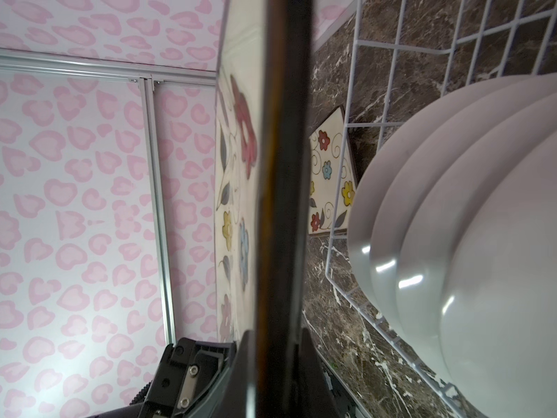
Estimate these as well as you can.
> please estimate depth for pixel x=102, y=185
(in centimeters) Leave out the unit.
65.0
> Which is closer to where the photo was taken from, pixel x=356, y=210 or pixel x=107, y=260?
pixel x=356, y=210
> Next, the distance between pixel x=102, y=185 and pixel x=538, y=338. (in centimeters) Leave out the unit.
82.9
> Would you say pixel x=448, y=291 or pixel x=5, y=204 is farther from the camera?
pixel x=5, y=204
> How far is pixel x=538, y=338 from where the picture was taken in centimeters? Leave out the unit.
9.8
